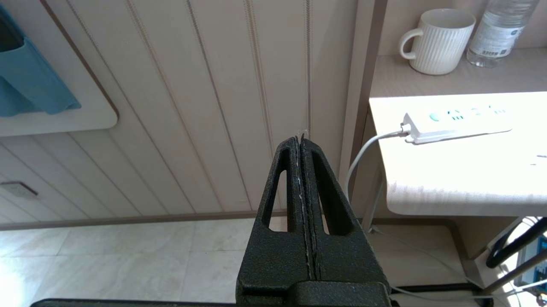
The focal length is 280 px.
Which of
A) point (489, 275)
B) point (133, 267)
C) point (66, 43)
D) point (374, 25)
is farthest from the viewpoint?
point (133, 267)

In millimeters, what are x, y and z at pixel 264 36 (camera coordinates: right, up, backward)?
(-23, 270, -608)

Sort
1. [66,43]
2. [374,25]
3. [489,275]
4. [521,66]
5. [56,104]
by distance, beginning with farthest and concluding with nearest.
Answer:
[489,275] → [56,104] → [66,43] → [521,66] → [374,25]

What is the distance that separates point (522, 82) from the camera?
487mm

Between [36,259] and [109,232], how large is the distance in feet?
1.088

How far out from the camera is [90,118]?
774mm

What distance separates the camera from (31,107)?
73.5 cm

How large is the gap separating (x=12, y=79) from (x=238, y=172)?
24.68 inches

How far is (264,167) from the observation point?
941mm

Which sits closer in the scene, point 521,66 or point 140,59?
point 521,66

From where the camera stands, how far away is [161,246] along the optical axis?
3.689 ft

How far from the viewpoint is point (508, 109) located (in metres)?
0.447

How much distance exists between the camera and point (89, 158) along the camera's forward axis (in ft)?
3.017

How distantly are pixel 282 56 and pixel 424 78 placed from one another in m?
0.303

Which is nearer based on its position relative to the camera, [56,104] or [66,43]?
[66,43]

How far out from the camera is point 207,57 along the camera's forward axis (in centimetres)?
64.8

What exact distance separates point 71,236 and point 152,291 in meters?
0.530

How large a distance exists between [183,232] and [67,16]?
83.7 centimetres

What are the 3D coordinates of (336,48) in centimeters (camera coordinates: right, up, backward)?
(14.1, 24.9, -62.5)

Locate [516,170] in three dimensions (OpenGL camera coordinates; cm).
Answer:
(33.0, -1.6, -37.6)

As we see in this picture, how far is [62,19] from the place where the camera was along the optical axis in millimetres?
592

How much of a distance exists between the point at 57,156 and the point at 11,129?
142mm

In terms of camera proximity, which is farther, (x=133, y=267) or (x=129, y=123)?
(x=133, y=267)
